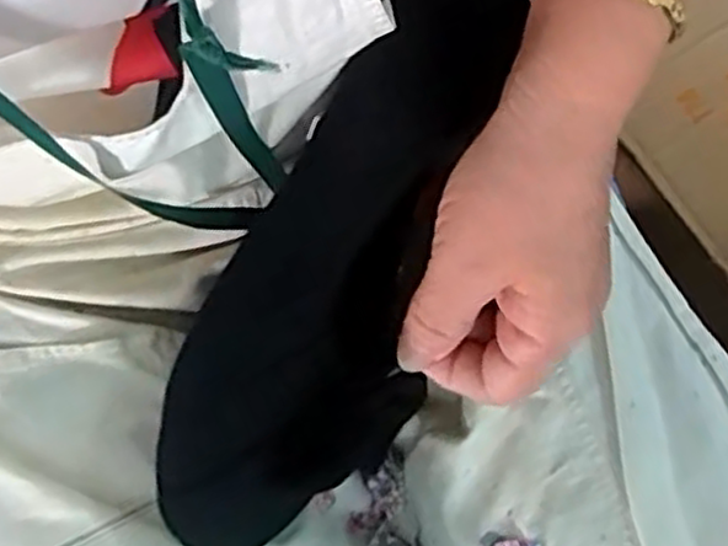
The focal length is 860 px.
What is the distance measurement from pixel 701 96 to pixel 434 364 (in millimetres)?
323

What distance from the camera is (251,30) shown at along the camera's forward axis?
0.240 metres

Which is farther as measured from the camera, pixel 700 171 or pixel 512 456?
pixel 700 171

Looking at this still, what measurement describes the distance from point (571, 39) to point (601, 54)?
0.011 m

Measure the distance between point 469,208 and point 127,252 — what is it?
163 mm

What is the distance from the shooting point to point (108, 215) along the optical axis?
353 millimetres

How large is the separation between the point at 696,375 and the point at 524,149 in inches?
6.03

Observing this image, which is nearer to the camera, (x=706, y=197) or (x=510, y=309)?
(x=510, y=309)

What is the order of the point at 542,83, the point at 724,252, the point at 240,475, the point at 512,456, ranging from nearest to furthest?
the point at 542,83 < the point at 240,475 < the point at 512,456 < the point at 724,252

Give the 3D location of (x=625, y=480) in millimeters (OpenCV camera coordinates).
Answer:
(107, 83, 349)

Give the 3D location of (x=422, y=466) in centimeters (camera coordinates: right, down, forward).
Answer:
(2.7, 8.3, 38.7)

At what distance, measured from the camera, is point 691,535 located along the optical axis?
34.2 cm

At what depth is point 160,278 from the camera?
382mm

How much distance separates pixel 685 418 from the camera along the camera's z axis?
356 mm

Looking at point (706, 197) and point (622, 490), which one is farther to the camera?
point (706, 197)

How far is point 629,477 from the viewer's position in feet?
1.150

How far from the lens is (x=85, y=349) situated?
378mm

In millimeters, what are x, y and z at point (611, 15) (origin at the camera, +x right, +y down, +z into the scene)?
(81, -84, 264)

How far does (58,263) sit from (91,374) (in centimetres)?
4.8

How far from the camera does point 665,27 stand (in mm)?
274

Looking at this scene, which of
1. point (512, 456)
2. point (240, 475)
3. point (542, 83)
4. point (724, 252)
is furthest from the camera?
point (724, 252)

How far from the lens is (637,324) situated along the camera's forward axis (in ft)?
1.216

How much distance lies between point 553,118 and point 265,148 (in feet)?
0.404
